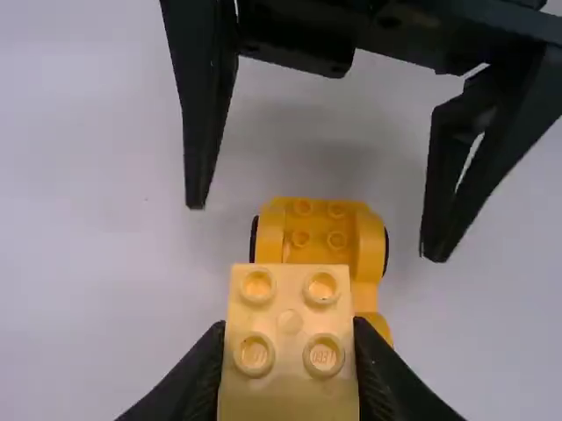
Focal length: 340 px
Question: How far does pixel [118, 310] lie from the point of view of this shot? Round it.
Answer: 6 in.

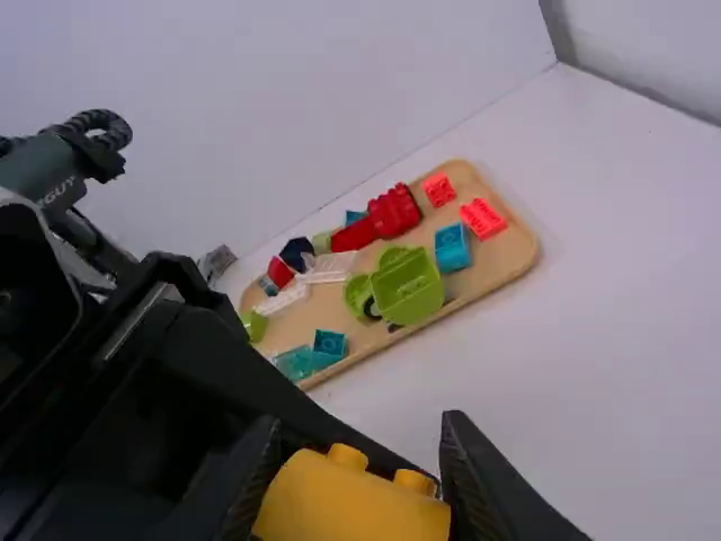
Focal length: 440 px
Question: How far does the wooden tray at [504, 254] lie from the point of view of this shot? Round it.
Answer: 17 in.

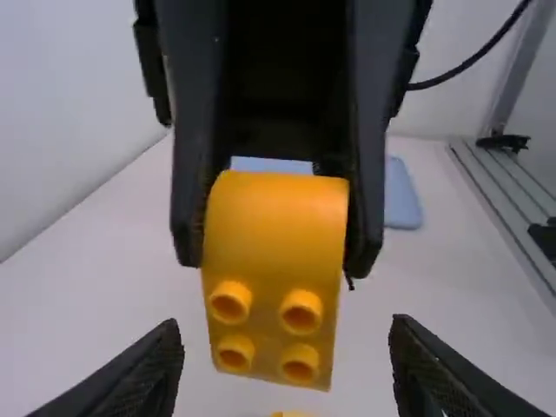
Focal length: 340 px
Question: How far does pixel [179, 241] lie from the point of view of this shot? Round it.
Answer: 3 in.

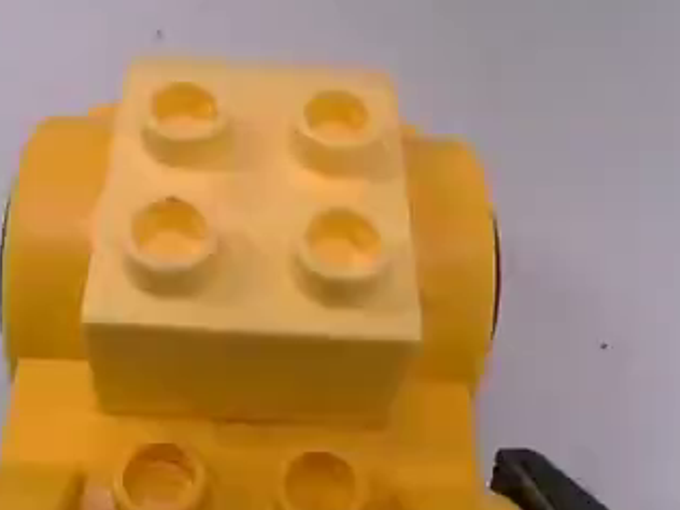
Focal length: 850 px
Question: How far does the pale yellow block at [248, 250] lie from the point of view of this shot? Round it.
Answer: 3 in.

